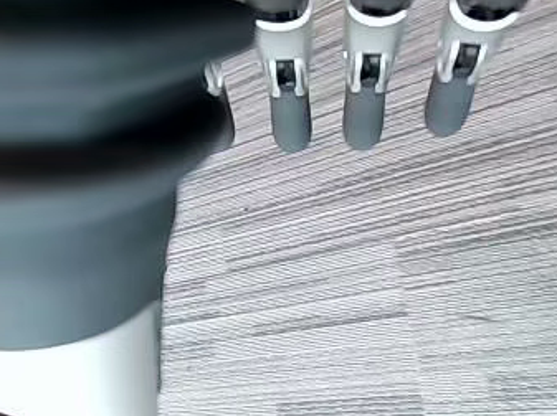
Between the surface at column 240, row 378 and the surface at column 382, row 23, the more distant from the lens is the surface at column 240, row 378.
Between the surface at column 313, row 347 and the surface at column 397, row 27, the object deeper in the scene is the surface at column 313, row 347.
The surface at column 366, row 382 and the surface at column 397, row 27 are 594 millimeters apart.
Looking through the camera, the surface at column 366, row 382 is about 663 millimeters away.
